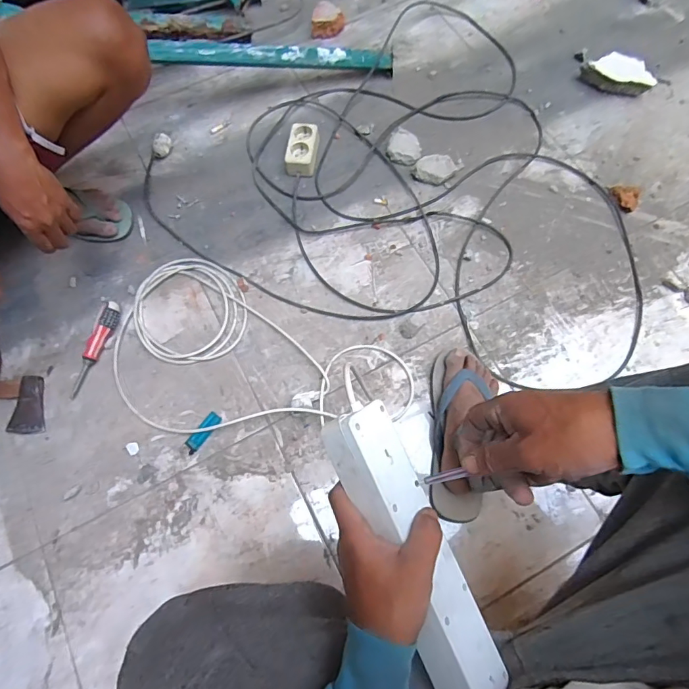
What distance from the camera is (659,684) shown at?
36.0 cm

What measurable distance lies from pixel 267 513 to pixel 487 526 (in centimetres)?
35.0

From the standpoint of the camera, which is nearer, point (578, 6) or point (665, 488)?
point (665, 488)

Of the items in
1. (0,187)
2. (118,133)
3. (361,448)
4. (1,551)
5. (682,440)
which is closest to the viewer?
(682,440)

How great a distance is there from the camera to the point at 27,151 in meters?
0.638

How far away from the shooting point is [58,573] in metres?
0.687

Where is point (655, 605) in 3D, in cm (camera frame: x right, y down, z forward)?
(25.0, 21.0, 35.8)

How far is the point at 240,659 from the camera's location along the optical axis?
0.342 m

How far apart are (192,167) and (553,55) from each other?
34.19 inches

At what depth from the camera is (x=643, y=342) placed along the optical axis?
792 mm

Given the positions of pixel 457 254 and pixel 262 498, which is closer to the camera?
pixel 262 498

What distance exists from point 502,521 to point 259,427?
1.383 feet

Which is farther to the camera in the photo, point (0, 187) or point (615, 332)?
point (615, 332)

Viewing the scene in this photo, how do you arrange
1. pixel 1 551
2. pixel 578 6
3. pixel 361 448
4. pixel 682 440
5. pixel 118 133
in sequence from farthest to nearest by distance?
1. pixel 578 6
2. pixel 118 133
3. pixel 1 551
4. pixel 361 448
5. pixel 682 440

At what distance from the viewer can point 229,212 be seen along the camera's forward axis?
91.1cm

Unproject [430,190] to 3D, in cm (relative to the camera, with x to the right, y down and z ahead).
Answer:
(17.7, -31.4, 91.1)

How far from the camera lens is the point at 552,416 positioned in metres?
0.295

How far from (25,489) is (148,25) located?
93.2cm

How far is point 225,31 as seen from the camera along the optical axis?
1.027m

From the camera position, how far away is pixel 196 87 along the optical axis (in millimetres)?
1028

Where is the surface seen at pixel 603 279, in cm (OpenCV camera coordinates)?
(48.5, -12.1, 83.3)

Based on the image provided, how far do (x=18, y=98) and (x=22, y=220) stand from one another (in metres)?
0.167

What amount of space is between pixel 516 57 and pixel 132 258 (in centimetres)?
97.1
